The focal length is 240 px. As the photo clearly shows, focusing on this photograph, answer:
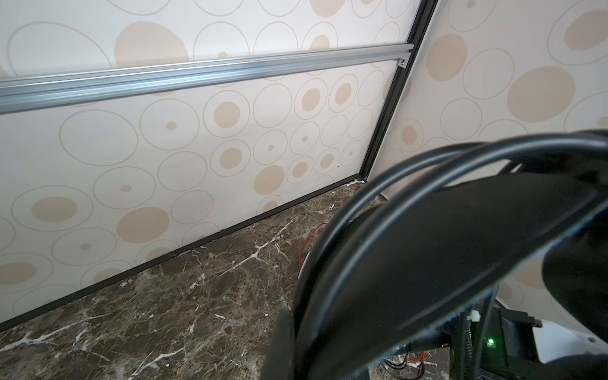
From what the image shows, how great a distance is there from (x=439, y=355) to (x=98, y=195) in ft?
2.576

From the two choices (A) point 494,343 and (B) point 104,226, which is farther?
(B) point 104,226

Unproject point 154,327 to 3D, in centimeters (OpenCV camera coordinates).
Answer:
(-31.9, 27.4, 49.6)

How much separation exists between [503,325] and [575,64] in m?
0.514

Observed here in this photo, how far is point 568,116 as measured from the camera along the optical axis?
486mm

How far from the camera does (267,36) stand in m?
0.451

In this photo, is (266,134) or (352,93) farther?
(352,93)

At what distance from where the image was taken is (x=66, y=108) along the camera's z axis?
1.137ft

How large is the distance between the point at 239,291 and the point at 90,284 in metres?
0.353

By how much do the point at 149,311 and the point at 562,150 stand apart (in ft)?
2.183

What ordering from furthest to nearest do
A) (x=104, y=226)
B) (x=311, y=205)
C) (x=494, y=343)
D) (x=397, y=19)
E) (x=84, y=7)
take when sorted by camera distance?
(x=311, y=205)
(x=397, y=19)
(x=104, y=226)
(x=84, y=7)
(x=494, y=343)

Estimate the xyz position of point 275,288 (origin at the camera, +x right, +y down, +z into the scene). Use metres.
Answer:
(-0.072, 0.229, 0.588)

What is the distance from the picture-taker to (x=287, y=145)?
0.665 m

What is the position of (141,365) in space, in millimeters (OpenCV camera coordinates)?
(-315, 317, 452)

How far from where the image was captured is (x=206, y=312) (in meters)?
0.530

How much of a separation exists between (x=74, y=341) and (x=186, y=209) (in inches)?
12.35

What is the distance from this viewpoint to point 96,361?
1.464 feet

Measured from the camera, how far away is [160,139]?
45.7cm

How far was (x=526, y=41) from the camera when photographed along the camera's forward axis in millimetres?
504

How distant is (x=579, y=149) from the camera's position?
0.075 m

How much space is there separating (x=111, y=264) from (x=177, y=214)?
0.603 feet

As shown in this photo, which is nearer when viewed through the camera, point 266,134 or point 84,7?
point 84,7

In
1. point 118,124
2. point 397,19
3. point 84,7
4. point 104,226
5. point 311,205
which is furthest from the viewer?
point 311,205
